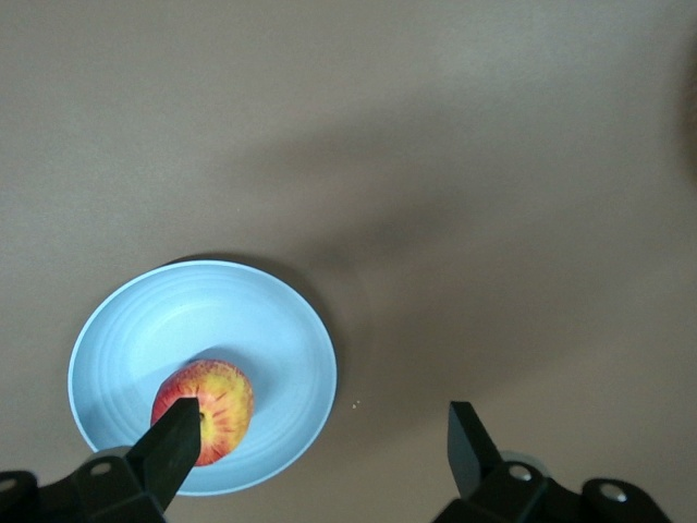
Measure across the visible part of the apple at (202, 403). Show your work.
Actual size: about 6.7 cm
Edges: (172, 374), (240, 439)
Apparent size = sqrt((240 - 172)^2 + (439 - 374)^2) = 94 px
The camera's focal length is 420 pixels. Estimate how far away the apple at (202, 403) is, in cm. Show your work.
Distance from the camera = focal length * actual size / apparent size = 420 * 6.7 / 94 = 29.9 cm
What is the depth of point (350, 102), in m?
0.329
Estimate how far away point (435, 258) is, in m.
0.370
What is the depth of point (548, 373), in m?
0.419
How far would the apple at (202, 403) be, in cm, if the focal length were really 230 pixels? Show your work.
Distance from the camera = focal length * actual size / apparent size = 230 * 6.7 / 94 = 16.4 cm
